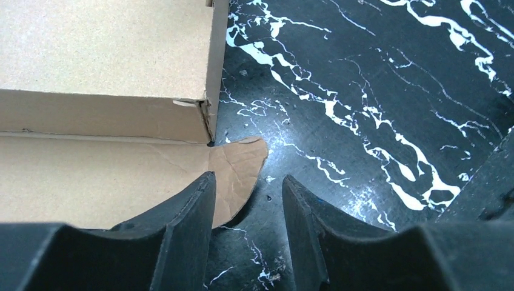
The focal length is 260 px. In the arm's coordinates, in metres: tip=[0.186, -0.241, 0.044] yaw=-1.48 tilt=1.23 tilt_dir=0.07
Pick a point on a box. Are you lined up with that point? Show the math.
Box: pixel (111, 63)
Where the gripper would land, going straight down: (246, 188)
Gap right in the image ≈ -0.071 m
Gap up in the image ≈ 0.052 m
Image right, in the arm's axes = (cos(yaw), sin(yaw)) = (cos(-1.48), sin(-1.48)) = (0.091, -0.996)
Image up, in the arm's axes = (-sin(yaw), cos(yaw)) = (0.996, 0.091)
Move = gap right × image right + gap up × image up = -0.071 × (0.091, -0.996) + 0.052 × (0.996, 0.091) = (0.045, 0.075) m
New position = tip + move = (0.186, -0.241) + (0.045, 0.075) = (0.231, -0.166) m
Length of the move = √(0.045² + 0.075²) = 0.087 m
Lined up (within 0.02 m)? 0.087 ≥ 0.02, so no
